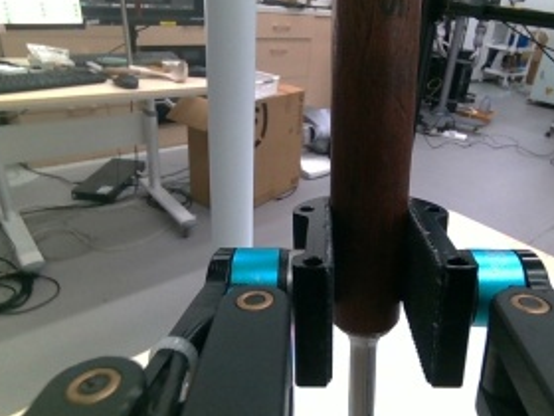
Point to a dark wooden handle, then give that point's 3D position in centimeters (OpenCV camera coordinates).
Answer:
(374, 145), at (2.1, -1.3, 8.9)

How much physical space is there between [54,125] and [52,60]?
10.80 inches

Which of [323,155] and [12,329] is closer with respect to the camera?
[12,329]

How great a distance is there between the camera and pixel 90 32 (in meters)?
1.910

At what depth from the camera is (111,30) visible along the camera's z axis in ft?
6.430

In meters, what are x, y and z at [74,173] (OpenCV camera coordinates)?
(-1.073, -0.184, 2.426)

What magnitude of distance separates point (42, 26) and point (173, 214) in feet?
2.764

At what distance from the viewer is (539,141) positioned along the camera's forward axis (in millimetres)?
3659

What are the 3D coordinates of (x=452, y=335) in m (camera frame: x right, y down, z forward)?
(0.032, 0.023, 0.074)

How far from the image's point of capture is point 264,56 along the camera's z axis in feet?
10.016

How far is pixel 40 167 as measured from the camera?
2461mm

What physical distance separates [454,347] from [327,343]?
23 millimetres

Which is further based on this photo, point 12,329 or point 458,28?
point 458,28

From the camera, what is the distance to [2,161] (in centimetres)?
172.5

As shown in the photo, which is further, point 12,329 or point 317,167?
point 317,167

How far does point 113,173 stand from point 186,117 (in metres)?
0.681

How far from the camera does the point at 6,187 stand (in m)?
1.775

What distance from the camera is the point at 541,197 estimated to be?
8.440 ft
